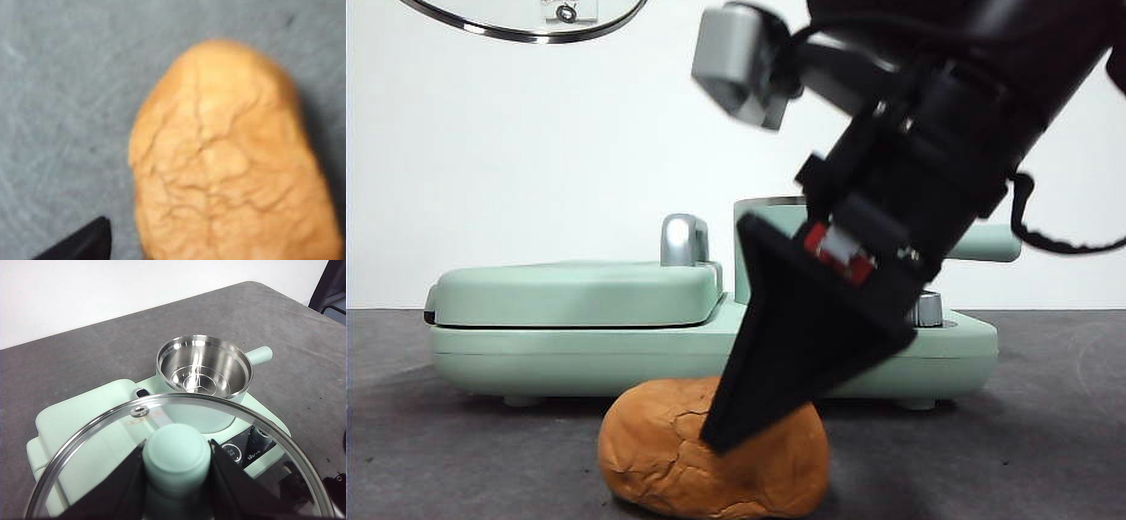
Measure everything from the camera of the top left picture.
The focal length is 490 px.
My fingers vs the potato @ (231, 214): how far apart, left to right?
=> 3 mm left
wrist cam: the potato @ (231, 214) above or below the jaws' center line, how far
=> 7 mm up
